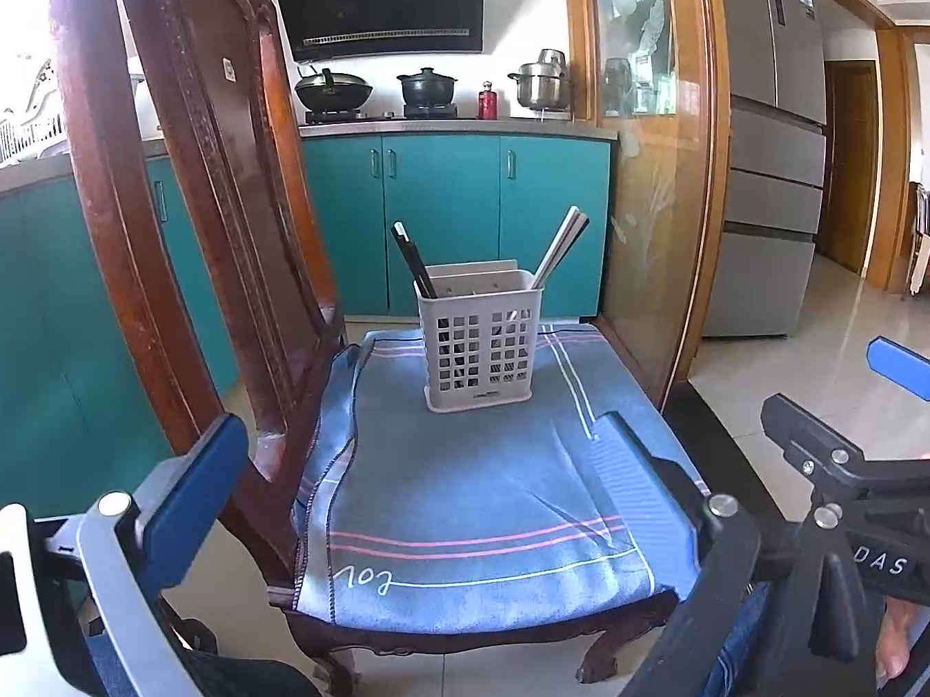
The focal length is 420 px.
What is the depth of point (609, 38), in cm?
132.4
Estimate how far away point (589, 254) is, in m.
1.532
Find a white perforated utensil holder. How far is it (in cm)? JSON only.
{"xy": [479, 328], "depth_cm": 47.3}
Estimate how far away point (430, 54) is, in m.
1.739
